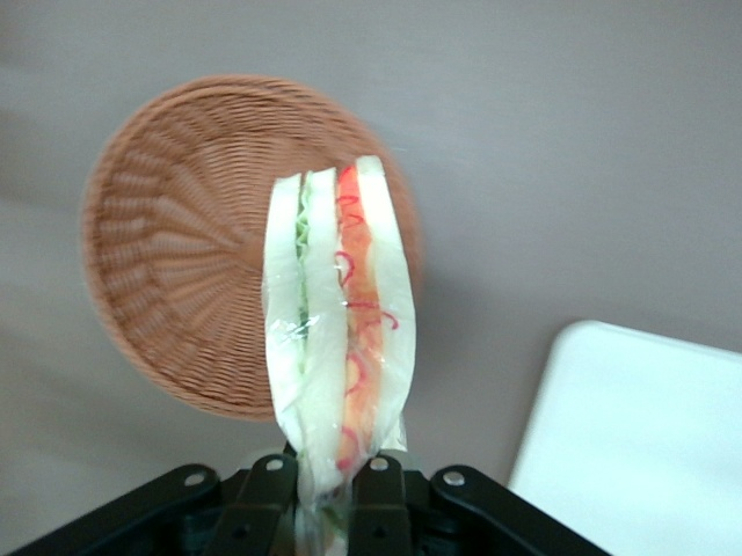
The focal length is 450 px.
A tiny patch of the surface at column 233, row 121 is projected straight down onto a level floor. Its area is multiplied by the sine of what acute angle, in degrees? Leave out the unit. 28
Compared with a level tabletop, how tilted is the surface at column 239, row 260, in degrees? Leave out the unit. 5
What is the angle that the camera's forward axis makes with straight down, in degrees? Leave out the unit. 11
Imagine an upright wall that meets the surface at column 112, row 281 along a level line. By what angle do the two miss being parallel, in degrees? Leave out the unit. 31
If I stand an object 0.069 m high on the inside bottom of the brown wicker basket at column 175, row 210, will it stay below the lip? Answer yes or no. no
